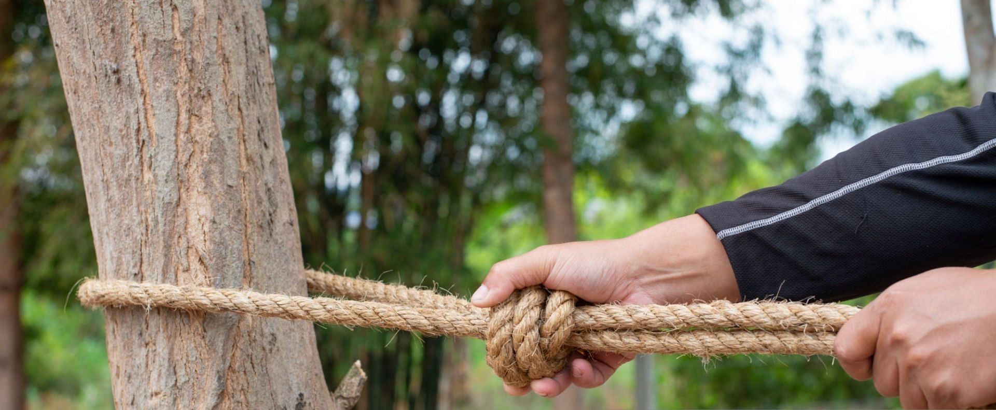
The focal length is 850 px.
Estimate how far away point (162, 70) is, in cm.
79.1
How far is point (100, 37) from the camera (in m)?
0.794
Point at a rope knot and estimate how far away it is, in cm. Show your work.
Pixel: (530, 335)
Endpoints: (503, 379), (557, 291)
Size in pixels = sqrt((557 - 503)^2 + (379 - 291)^2) = 103 px
Physical size ≈ 9.5 cm
Distance = focal length * physical size / size in pixels = 850 * 9.5 / 103 = 78.4 cm
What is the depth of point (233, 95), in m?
0.808
